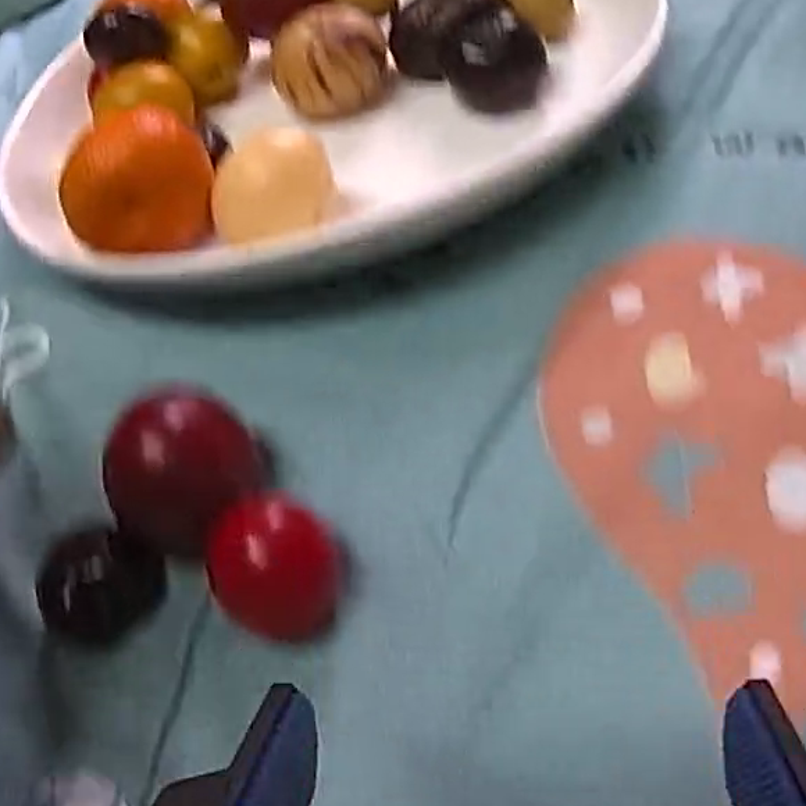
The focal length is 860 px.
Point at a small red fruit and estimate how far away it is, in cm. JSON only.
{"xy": [270, 557], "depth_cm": 17.5}
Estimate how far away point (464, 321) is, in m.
0.229
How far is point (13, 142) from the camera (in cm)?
26.6
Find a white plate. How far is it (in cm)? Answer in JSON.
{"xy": [416, 163], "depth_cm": 26.1}
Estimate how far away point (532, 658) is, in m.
0.181
